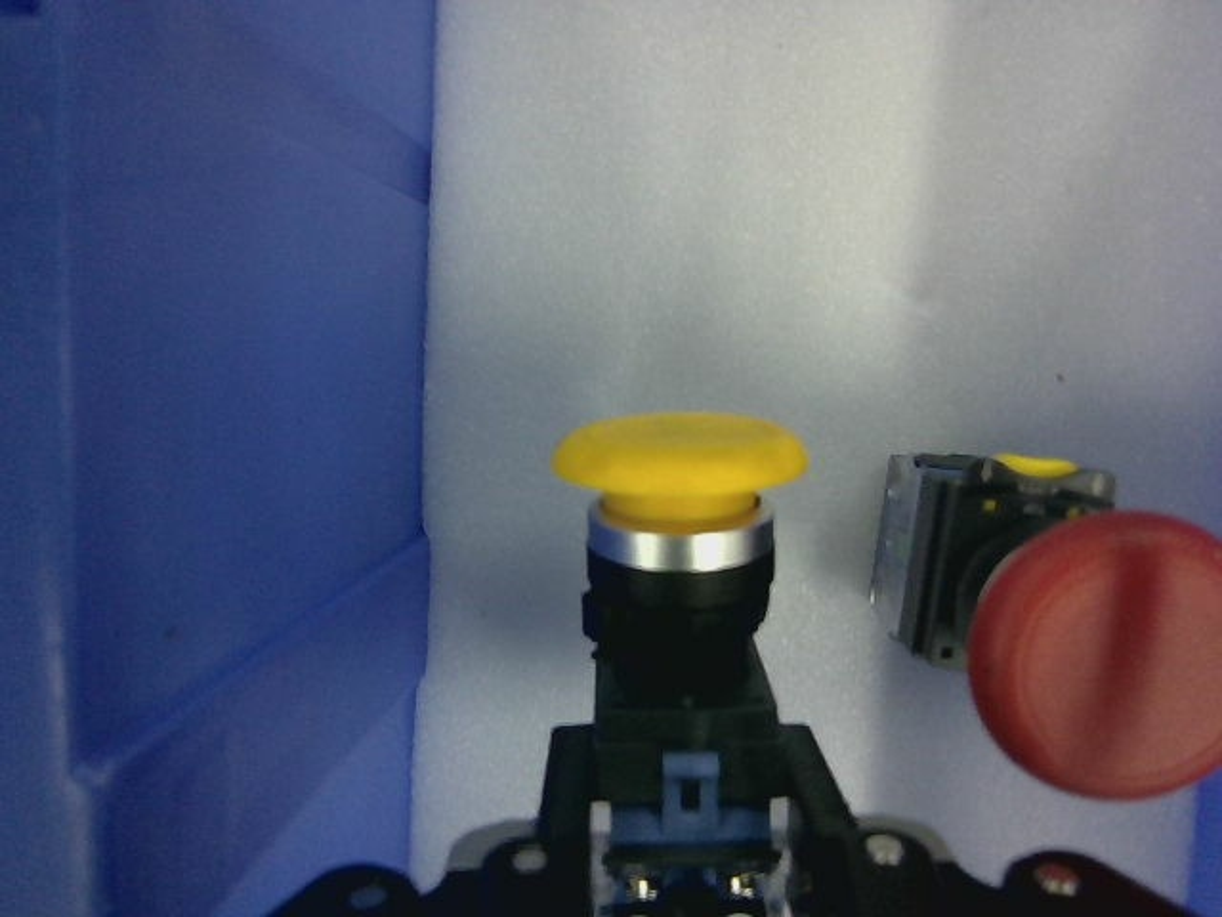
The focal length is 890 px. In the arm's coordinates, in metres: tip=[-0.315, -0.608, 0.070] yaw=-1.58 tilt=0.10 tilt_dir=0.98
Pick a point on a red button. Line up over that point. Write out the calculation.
Red button: pixel (1096, 629)
Spot straight below the gripper: (680, 778)
Error right in the image ≈ 0.054 m
Error up in the image ≈ 0.038 m
Image right, in the arm's axes = (cos(yaw), sin(yaw)) = (cos(-1.58), sin(-1.58)) = (-0.009, -1.000)
Image up, in the arm's axes = (-sin(yaw), cos(yaw)) = (1.000, -0.009)
Move = error right * image right + error up * image up = 0.054 * (-0.009, -1.000) + 0.038 * (1.000, -0.009) = (0.038, -0.054) m
Goal = tip + move = (-0.315, -0.608) + (0.038, -0.054) = (-0.277, -0.662) m
Length of the move = sqrt(0.038^2 + (-0.054)^2) = 0.066 m
Lined up before the move (within 0.02 m)? 0.066 >= 0.02, so no
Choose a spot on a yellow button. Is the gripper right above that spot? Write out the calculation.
Yellow button: pixel (663, 469)
Spot straight below the gripper: (680, 778)
Error right in the image ≈ -0.001 m
Error up in the image ≈ 0.058 m
Image right, in the arm's axes = (cos(yaw), sin(yaw)) = (cos(-1.58), sin(-1.58)) = (-0.009, -1.000)
Image up, in the arm's axes = (-sin(yaw), cos(yaw)) = (1.000, -0.009)
Move = error right * image right + error up * image up = -0.001 * (-0.009, -1.000) + 0.058 * (1.000, -0.009) = (0.058, 0.000) m
Goal = tip + move = (-0.315, -0.608) + (0.058, 0.000) = (-0.257, -0.608) m
Length of the move = sqrt(0.058^2 + 0.000^2) = 0.058 m
Lined up (within 0.02 m)? 0.058 >= 0.02, so no
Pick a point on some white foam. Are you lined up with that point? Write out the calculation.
White foam: pixel (881, 228)
Spot straight below the gripper: (680, 778)
Error right in the image ≈ 0.043 m
Error up in the image ≈ 0.103 m
Image right, in the arm's axes = (cos(yaw), sin(yaw)) = (cos(-1.58), sin(-1.58)) = (-0.009, -1.000)
Image up, in the arm's axes = (-sin(yaw), cos(yaw)) = (1.000, -0.009)
Move = error right * image right + error up * image up = 0.043 * (-0.009, -1.000) + 0.103 * (1.000, -0.009) = (0.103, -0.044) m
Goal = tip + move = (-0.315, -0.608) + (0.103, -0.044) = (-0.212, -0.652) m
Length of the move = sqrt(0.103^2 + (-0.044)^2) = 0.112 m
Lined up (within 0.02 m)? 0.112 >= 0.02, so no
